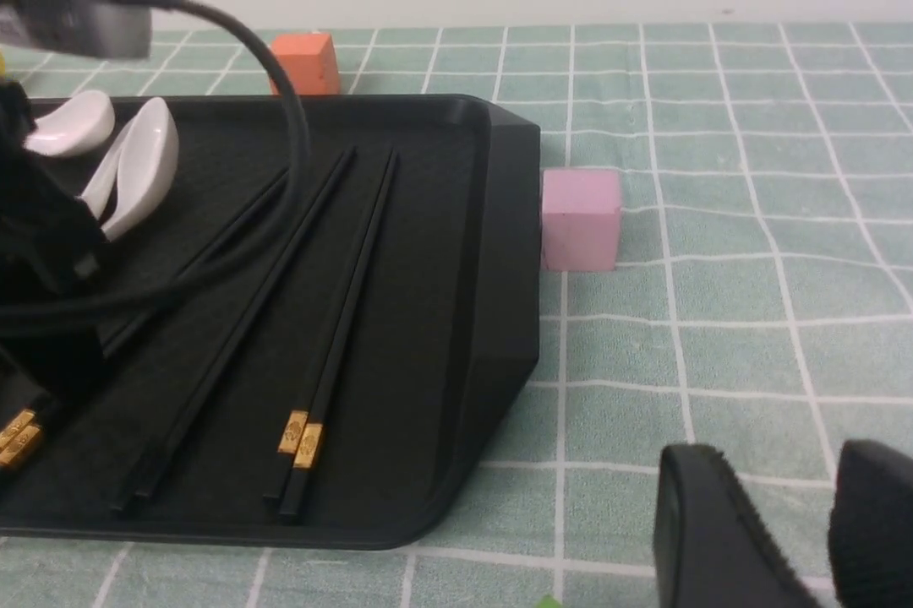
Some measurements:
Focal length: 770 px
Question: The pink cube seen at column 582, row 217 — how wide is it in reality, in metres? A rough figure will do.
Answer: 0.04 metres

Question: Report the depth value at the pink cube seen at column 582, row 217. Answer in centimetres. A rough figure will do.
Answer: 35 centimetres

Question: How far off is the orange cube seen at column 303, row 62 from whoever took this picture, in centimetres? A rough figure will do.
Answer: 48 centimetres

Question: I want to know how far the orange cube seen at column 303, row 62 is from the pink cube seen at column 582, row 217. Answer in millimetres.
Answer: 233 millimetres

